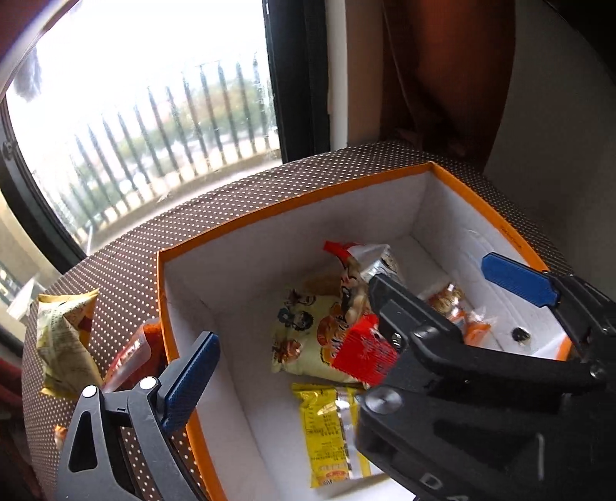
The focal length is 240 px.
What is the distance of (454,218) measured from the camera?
24.9 centimetres

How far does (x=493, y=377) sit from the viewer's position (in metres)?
0.051

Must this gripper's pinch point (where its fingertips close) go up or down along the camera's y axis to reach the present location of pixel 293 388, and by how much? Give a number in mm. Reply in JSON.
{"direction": "down", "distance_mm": 81}

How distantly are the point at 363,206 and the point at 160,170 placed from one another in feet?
1.680

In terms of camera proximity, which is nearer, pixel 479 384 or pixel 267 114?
pixel 479 384

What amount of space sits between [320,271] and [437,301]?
5.88 inches

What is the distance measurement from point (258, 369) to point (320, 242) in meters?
0.153

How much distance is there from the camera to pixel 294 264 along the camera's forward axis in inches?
10.82

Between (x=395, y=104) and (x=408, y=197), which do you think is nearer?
(x=408, y=197)

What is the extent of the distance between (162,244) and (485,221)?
1.470 feet

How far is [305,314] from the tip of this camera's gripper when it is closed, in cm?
11.5

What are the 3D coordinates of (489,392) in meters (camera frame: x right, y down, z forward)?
(0.055, 0.038, 0.050)

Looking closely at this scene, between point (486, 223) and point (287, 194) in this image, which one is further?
point (287, 194)

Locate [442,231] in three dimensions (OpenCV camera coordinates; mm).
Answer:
(170, -47, 274)

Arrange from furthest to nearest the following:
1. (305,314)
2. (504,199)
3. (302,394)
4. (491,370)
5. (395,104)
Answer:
(395,104) → (504,199) → (305,314) → (302,394) → (491,370)

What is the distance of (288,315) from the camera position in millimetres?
248

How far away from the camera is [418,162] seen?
0.435 meters

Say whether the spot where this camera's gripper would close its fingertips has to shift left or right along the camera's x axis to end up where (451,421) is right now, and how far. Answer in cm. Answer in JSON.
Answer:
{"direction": "right", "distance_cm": 3.7}

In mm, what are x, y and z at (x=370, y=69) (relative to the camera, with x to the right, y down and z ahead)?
(123, -406, 355)

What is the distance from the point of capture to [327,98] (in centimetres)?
45.0

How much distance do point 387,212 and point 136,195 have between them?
595mm

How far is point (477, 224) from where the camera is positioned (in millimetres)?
219

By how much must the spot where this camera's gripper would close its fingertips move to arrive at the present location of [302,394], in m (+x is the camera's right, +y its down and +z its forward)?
(-0.008, 0.084, 0.072)

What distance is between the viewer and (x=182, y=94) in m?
0.363

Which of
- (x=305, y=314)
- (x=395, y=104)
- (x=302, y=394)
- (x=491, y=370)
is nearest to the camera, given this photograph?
(x=491, y=370)

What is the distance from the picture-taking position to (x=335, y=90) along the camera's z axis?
1.371ft

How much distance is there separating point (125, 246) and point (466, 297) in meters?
0.548
